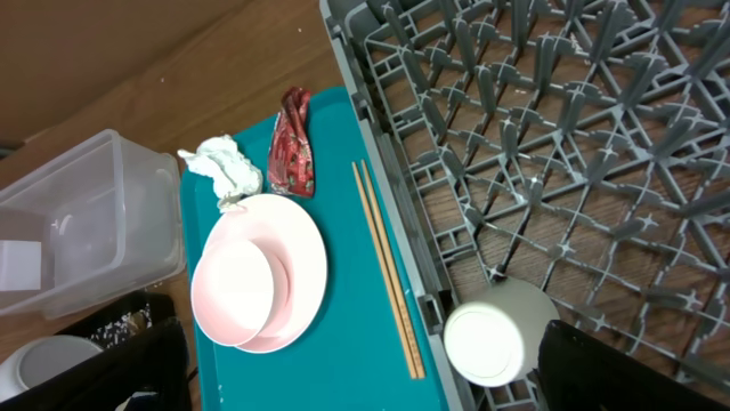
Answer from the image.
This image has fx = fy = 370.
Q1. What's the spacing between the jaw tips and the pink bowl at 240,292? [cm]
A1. 39.7 cm

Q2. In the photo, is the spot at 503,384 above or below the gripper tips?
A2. Below

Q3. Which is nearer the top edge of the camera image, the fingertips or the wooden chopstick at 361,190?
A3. The wooden chopstick at 361,190

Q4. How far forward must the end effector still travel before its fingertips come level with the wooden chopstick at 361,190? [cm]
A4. 32.2 cm

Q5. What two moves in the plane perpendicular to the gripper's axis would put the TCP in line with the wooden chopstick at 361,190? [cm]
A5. Left: 0.3 cm, down: 9.1 cm

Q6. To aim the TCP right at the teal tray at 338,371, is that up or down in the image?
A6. Down

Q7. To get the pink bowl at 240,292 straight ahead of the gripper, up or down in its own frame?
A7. Down

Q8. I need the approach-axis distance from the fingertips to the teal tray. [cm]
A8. 21.7 cm

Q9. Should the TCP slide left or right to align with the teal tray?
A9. Left

